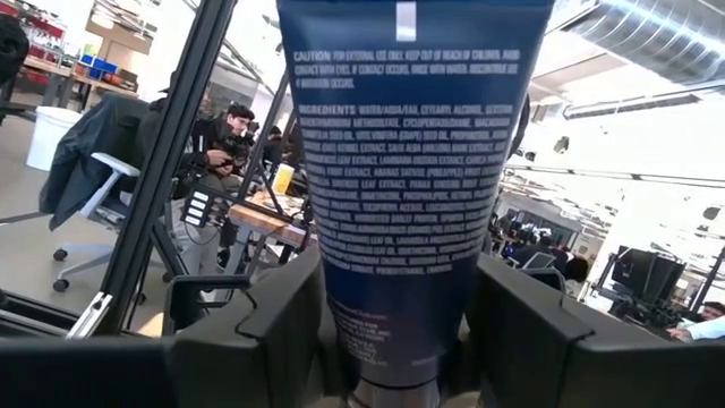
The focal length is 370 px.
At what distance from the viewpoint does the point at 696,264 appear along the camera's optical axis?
3.452 metres

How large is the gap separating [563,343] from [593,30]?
9.820 feet

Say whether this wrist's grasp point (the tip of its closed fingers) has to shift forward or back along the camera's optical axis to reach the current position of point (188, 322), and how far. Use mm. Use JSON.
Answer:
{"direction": "forward", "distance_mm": 61}

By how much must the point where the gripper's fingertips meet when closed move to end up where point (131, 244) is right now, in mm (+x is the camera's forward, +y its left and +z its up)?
(405, 332, -42)

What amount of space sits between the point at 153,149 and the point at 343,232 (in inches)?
20.43

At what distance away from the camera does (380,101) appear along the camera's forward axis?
0.060m

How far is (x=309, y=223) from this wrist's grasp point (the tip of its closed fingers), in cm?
175.2

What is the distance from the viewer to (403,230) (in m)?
0.070

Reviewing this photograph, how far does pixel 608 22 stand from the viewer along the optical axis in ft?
7.605

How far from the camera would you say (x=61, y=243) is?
2.435 metres

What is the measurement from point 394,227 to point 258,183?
2103 millimetres

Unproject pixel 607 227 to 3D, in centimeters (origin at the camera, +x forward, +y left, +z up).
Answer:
(417.7, -282.3, -29.6)

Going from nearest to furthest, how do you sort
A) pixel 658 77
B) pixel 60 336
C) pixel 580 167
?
pixel 60 336, pixel 658 77, pixel 580 167

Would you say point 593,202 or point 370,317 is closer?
point 370,317

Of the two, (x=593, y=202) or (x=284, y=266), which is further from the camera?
(x=593, y=202)

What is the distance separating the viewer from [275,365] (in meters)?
0.066

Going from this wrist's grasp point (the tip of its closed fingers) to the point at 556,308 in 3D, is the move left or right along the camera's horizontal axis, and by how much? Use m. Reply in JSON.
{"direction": "right", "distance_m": 0.027}

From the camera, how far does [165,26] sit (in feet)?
14.003

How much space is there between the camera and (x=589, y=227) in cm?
426.3

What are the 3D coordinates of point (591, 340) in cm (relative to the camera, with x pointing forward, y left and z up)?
(5.9, -3.7, -2.2)

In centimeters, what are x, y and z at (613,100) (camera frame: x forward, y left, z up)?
(374.3, -259.1, 103.5)

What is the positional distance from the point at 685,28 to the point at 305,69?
3.199m

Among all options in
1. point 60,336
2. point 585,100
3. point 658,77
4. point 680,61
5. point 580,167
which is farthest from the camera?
point 580,167

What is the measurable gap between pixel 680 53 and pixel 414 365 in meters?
3.245

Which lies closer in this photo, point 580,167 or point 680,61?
point 680,61

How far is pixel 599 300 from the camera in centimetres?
367.5
